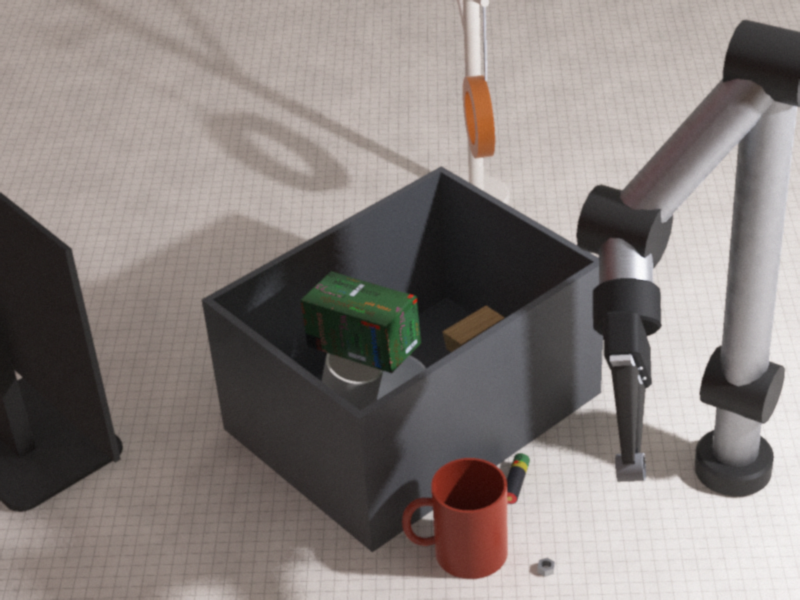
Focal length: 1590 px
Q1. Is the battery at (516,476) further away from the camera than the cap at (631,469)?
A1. Yes

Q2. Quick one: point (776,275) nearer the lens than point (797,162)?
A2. Yes

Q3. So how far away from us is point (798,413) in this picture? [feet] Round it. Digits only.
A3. 7

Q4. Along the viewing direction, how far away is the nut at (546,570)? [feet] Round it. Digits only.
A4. 6

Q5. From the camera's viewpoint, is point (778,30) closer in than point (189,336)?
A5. Yes

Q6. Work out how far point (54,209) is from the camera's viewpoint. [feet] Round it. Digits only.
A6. 8

